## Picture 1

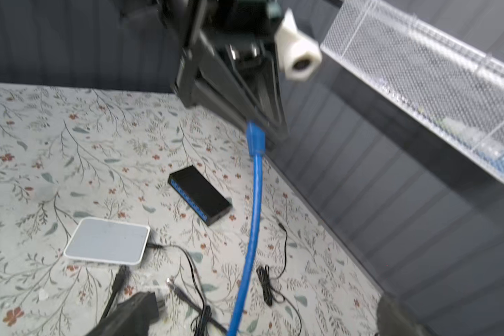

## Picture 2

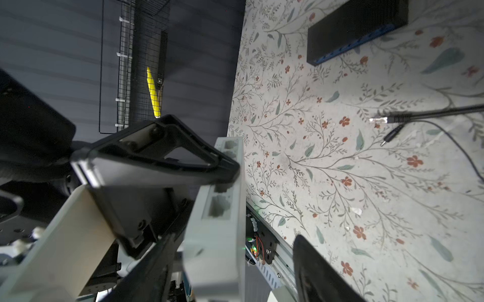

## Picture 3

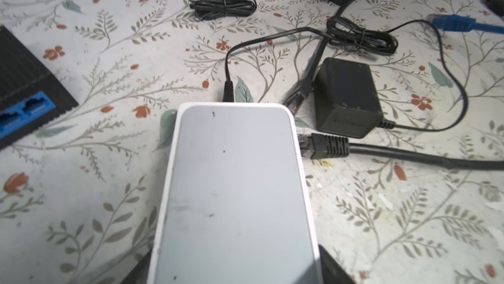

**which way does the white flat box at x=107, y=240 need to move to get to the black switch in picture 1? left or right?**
Right

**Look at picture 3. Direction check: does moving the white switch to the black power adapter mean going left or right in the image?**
Right

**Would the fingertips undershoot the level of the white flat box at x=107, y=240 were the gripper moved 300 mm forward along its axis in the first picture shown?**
No

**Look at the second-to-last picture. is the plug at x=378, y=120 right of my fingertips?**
Yes

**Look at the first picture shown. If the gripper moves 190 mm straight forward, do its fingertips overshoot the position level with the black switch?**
No

